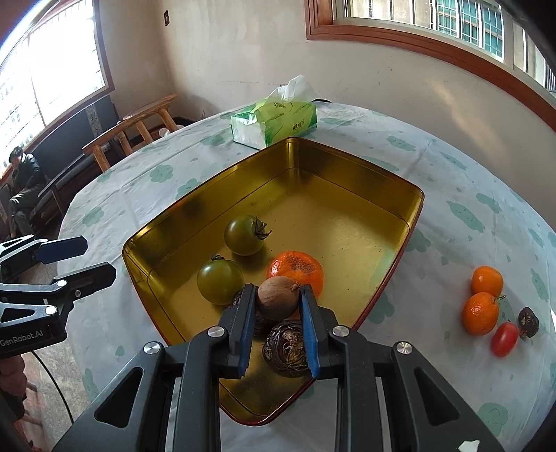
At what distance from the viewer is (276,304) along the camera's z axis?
0.105 meters

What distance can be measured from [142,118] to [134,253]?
79.1 centimetres

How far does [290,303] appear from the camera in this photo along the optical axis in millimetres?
106

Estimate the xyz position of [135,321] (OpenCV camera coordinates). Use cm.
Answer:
(-13.3, 8.0, 15.8)

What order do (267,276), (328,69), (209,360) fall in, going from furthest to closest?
(328,69), (267,276), (209,360)

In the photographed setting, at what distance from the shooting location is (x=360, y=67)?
0.542 metres

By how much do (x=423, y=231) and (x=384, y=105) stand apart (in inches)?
24.75

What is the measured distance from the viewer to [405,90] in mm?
482

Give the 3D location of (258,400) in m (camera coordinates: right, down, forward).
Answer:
(-0.013, 0.115, 0.117)

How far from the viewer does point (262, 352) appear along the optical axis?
129 millimetres

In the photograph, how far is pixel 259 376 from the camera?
0.128m

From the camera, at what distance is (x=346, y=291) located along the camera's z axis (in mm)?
167

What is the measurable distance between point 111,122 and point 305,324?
102.81 inches

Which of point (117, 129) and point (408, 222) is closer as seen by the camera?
point (408, 222)

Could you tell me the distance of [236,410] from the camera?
0.366ft

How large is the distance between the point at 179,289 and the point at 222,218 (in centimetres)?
9.1

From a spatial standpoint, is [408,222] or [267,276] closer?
[267,276]
